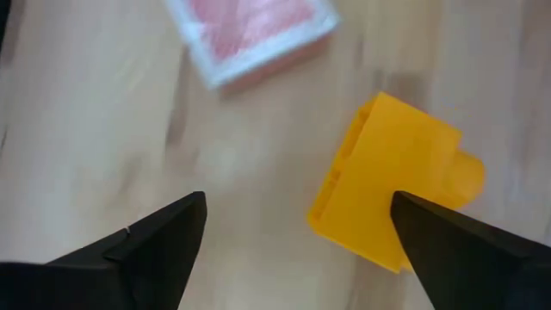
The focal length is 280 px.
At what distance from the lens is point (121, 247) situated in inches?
2.46

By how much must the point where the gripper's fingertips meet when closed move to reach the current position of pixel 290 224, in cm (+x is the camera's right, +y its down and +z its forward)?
(-0.4, 1.3, 2.7)

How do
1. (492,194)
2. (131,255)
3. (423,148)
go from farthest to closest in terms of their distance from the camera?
(492,194), (423,148), (131,255)

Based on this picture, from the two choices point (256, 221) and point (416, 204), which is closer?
point (416, 204)

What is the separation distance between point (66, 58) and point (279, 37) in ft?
0.36

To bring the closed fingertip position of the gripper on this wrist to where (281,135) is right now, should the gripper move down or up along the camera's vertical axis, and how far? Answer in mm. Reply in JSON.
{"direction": "up", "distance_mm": 30}

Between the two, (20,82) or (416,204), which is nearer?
(416,204)

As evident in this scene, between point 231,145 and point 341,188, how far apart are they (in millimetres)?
58

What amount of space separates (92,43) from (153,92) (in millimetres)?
41

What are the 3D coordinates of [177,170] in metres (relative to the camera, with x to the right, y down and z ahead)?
(-0.049, 0.006, 0.138)

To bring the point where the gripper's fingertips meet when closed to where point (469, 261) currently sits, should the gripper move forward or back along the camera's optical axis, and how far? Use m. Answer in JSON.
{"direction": "back", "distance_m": 0.040}

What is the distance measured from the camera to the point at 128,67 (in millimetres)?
140

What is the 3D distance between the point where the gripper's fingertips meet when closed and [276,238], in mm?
35

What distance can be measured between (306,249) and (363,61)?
3.85 inches

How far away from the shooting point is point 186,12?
12.4 cm

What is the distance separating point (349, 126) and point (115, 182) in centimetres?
11.9

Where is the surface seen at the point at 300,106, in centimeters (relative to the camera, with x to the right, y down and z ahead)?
(1.2, -2.6, 13.9)

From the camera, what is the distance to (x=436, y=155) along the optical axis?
0.11 m

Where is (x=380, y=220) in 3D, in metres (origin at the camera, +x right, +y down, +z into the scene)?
(0.041, 0.025, 0.110)

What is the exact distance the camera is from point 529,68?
0.14m

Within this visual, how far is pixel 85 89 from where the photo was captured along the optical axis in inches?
5.50

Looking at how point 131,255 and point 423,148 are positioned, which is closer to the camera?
point 131,255

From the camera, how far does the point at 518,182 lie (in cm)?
13.7

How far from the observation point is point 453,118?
0.454ft

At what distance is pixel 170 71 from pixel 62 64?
0.06 meters

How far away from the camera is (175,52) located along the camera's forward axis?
141 mm

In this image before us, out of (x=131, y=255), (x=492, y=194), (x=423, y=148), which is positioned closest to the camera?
(x=131, y=255)
